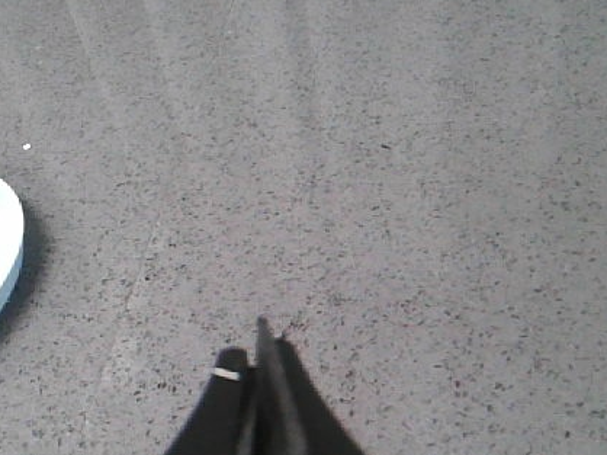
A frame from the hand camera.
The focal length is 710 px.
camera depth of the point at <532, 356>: 0.294 m
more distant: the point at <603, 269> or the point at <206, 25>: the point at <206, 25>
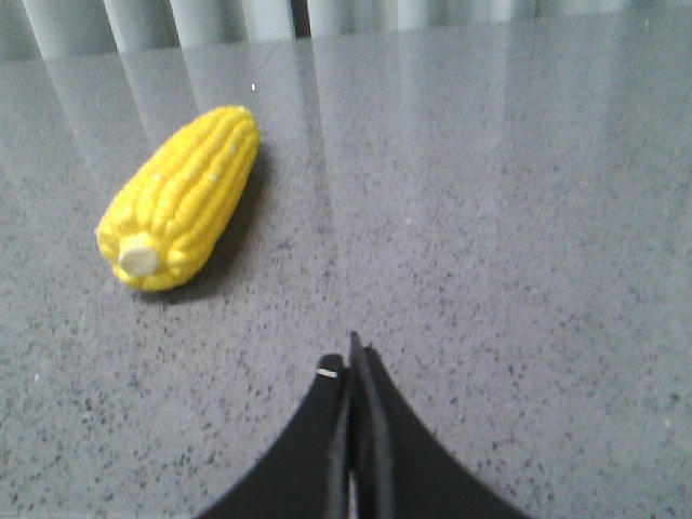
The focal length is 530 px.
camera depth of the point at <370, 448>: 0.077 m
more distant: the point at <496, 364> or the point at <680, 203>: the point at <680, 203>
